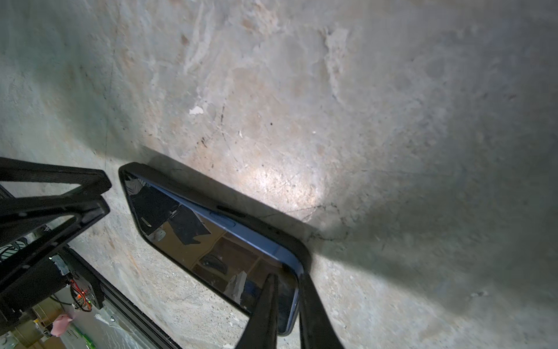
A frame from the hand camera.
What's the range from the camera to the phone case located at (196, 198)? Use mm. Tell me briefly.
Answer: 125 mm.
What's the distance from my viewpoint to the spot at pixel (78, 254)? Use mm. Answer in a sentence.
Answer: The camera is 321 mm from the spot at pixel (78, 254).
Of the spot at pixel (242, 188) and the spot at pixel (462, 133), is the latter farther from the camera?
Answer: No.
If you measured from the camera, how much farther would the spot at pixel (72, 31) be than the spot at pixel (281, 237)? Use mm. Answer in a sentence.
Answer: That's about 33 mm.
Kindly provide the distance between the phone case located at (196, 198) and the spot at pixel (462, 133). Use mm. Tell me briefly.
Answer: Somewhere around 133 mm.
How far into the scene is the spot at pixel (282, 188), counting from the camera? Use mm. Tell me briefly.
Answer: Somewhere near 103 mm.
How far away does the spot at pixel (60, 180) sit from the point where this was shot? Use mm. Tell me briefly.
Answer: Depth: 128 mm.
